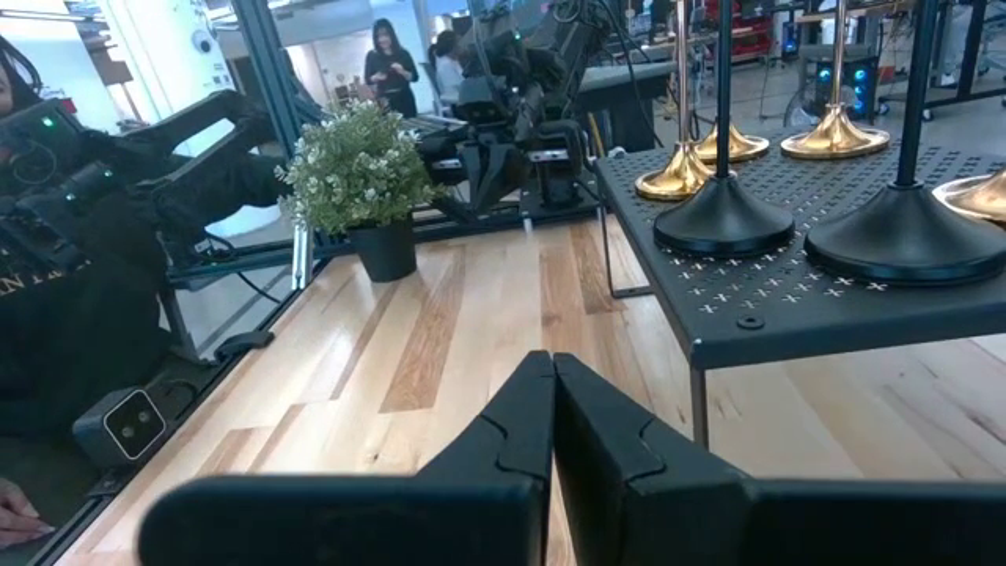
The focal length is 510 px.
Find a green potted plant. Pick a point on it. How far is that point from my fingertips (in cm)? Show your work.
Where the fingertips would meet: pixel (553, 372), depth ≈ 10.9 cm
Green potted plant: pixel (354, 173), depth ≈ 56.9 cm
Forward = object depth - fingertip depth = 56.9 - 10.9 = 46.0 cm
Right of the fingertips ≈ -17.7 cm
Down from the fingertips ≈ -14.4 cm
Total distance = sqrt(forward^2 + right^2 + down^2) = sqrt(46.0^2 + (-17.7)^2 + (-14.4)^2) = 51.3 cm
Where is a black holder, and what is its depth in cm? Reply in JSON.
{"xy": [899, 242], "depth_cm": 19.9}
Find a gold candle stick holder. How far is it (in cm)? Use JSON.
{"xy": [840, 140], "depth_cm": 35.6}
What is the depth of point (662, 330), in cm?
45.4
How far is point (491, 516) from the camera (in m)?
0.034
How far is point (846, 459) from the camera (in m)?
0.298
